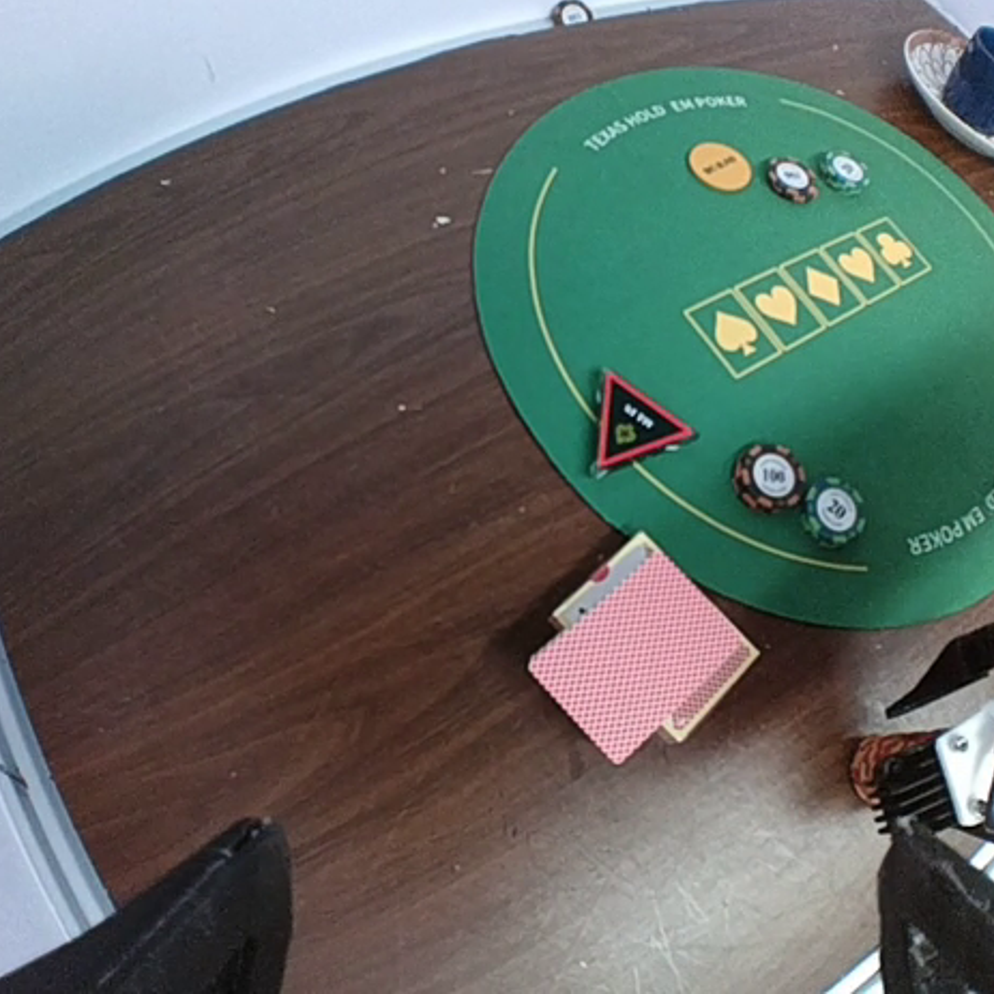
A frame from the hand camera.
Exercise: find the lateral displacement from the fingertips to the red-edged triangle marker near [636, 430]. Reply in plain English.

For the red-edged triangle marker near [636, 430]: 32 millimetres to the right.

find the forward offset of the red-edged triangle marker near [636, 430] from the fingertips along the gripper's axis
Reply in plain English.

About 322 millimetres, forward only.

